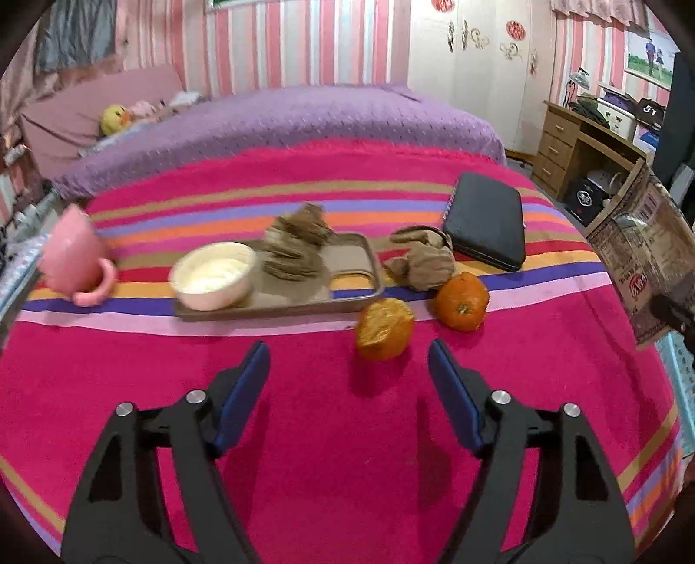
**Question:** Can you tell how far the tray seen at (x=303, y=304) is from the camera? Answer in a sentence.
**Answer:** Measured from the camera, the tray seen at (x=303, y=304) is 0.164 meters away.

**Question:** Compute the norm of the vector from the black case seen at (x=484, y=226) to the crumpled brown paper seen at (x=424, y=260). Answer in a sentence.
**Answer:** The distance from the black case seen at (x=484, y=226) to the crumpled brown paper seen at (x=424, y=260) is 0.099 meters.

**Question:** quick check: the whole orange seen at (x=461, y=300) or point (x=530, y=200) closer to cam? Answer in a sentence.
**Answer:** Between the whole orange seen at (x=461, y=300) and point (x=530, y=200), the lens is nearest to the whole orange seen at (x=461, y=300).

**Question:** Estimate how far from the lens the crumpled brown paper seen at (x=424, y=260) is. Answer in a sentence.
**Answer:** The crumpled brown paper seen at (x=424, y=260) appears at a camera distance of 0.159 meters.

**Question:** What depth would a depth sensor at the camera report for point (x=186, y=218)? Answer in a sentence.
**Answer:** The camera is separated from point (x=186, y=218) by 0.232 meters.

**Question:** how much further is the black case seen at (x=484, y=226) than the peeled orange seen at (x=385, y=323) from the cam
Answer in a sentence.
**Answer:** Compared with the peeled orange seen at (x=385, y=323), the black case seen at (x=484, y=226) is farther from the lens by 0.084 meters.

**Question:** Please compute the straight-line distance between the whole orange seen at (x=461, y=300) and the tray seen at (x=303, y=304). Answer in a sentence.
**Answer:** The Euclidean distance from the whole orange seen at (x=461, y=300) to the tray seen at (x=303, y=304) measures 0.095 meters.

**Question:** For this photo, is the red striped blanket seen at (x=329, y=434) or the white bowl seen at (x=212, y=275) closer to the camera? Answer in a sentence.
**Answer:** Between the red striped blanket seen at (x=329, y=434) and the white bowl seen at (x=212, y=275), the one that comes first in depth is the red striped blanket.

